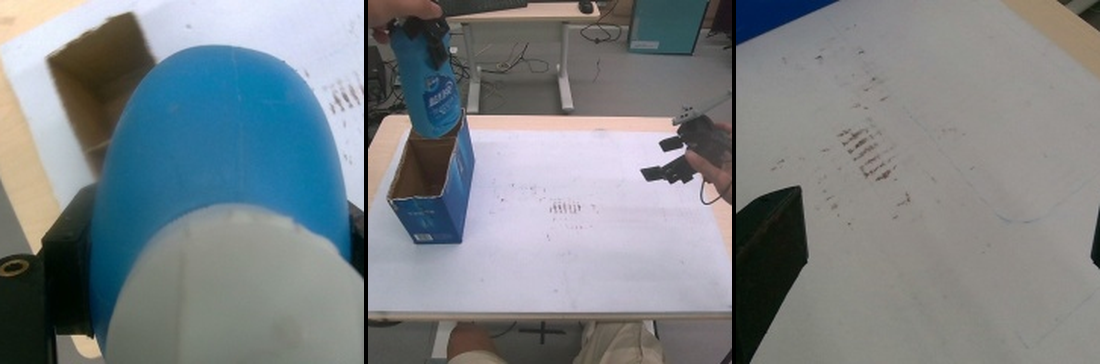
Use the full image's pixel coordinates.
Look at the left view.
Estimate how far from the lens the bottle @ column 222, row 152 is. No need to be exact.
Roughly 0.08 m
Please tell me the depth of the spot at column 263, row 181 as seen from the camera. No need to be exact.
Roughly 0.08 m
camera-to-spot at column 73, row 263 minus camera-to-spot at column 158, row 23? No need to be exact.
Roughly -0.38 m
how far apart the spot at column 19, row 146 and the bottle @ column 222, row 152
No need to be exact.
Roughly 0.51 m
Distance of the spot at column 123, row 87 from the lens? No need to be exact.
Roughly 0.47 m
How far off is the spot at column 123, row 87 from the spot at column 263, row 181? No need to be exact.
Roughly 0.43 m
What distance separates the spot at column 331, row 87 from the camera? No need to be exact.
Roughly 0.45 m
